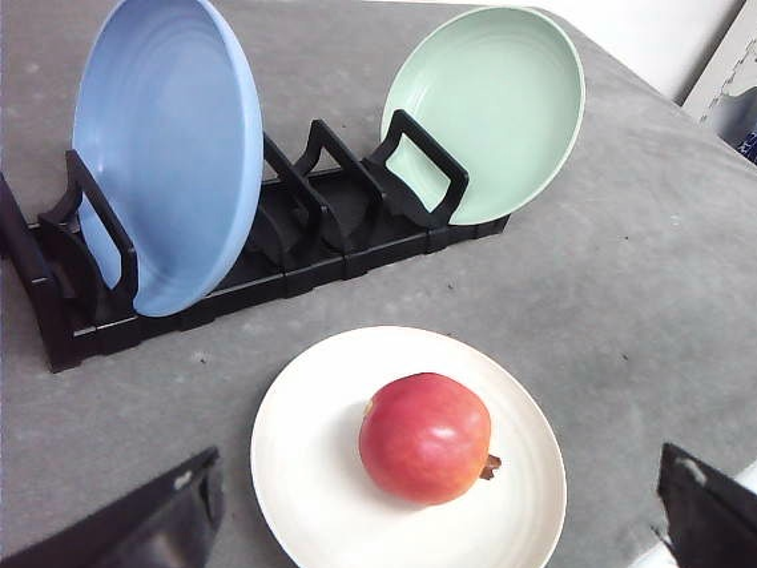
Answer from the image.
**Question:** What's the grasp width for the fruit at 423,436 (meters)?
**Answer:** 0.083

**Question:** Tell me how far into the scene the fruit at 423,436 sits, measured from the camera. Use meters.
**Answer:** 0.343

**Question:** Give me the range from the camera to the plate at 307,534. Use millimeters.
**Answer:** 349

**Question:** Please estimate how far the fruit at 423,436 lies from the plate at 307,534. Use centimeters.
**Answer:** 8.8

